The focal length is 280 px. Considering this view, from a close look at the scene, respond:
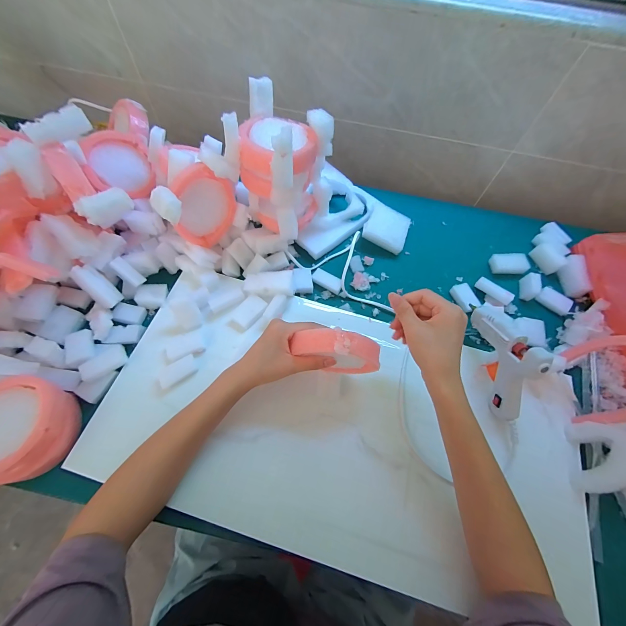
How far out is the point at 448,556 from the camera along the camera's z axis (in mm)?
292

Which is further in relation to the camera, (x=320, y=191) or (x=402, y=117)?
(x=402, y=117)

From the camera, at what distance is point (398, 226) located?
1.623 ft

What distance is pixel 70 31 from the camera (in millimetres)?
549

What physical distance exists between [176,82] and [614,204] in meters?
0.966

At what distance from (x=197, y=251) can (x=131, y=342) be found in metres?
0.158

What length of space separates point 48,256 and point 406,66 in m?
0.633

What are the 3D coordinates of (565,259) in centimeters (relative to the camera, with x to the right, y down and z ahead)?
(42.7, -9.1, 48.1)

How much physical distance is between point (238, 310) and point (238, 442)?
17.5 centimetres

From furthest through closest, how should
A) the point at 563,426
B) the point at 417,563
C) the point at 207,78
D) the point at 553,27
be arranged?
the point at 207,78 → the point at 553,27 → the point at 563,426 → the point at 417,563

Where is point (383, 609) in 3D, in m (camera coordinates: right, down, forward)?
(0.099, 0.419, 0.403)

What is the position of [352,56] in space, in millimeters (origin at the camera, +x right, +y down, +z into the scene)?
(70, -447, 496)

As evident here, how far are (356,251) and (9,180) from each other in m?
0.449

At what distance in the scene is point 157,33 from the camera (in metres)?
0.532

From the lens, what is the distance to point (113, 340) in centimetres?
39.0

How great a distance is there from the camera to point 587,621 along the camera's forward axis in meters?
0.295

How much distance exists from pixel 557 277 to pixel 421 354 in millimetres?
396

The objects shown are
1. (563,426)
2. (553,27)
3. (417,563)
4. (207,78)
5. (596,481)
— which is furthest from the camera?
(207,78)

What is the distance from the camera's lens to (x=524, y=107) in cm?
51.1

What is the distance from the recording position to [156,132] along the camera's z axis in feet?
1.341

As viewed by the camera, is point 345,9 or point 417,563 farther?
point 345,9

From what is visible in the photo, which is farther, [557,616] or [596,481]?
[596,481]

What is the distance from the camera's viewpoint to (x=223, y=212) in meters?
0.425
